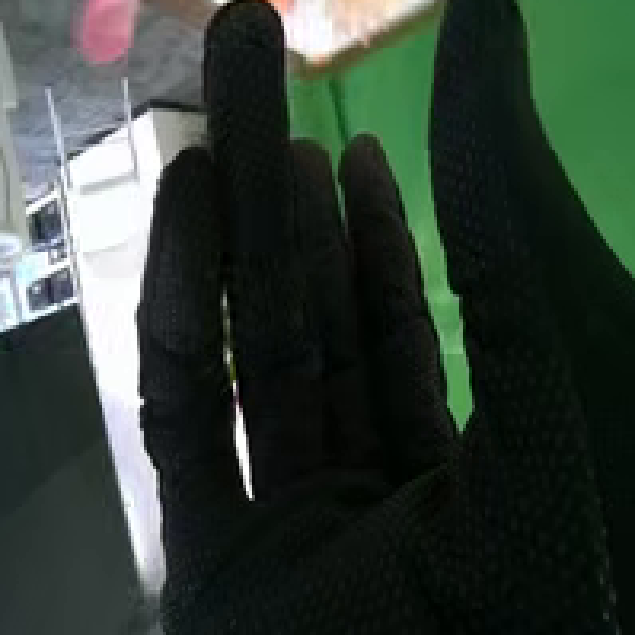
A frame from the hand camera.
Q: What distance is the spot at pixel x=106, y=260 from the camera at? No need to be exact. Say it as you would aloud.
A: nine feet
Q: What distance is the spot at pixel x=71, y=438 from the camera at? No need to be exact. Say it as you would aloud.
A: two feet
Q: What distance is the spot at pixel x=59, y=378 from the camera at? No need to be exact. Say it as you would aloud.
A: two feet
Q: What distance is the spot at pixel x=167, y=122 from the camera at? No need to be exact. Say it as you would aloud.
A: ten feet
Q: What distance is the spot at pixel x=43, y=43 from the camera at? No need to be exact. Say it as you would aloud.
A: six feet
